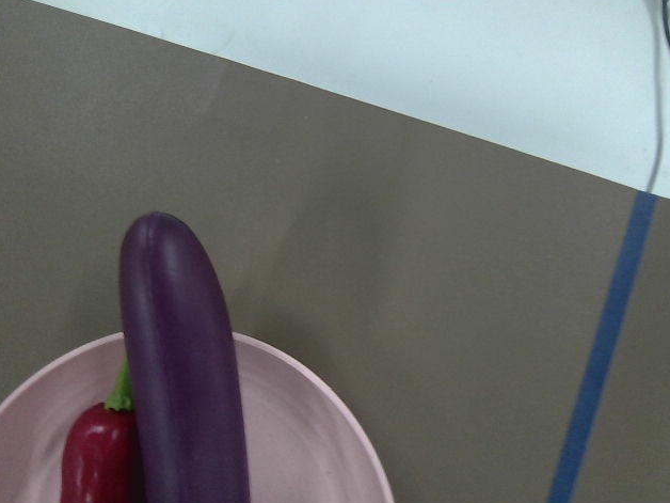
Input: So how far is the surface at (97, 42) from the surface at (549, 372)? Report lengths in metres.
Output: 0.296
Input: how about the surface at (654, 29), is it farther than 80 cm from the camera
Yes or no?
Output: No
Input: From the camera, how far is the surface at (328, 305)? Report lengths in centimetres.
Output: 24.6
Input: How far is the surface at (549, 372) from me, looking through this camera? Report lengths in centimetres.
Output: 23.6
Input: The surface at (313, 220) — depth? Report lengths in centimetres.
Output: 25.4
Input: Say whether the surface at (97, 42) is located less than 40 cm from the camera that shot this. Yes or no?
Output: Yes
